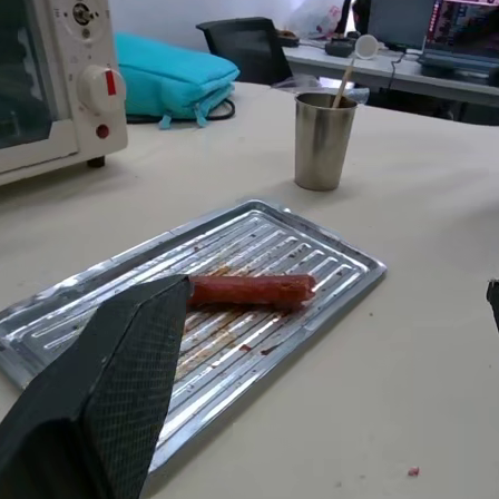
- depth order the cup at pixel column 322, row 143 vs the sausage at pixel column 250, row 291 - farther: the cup
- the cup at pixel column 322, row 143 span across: 5.4 cm
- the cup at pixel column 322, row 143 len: 10.0 cm
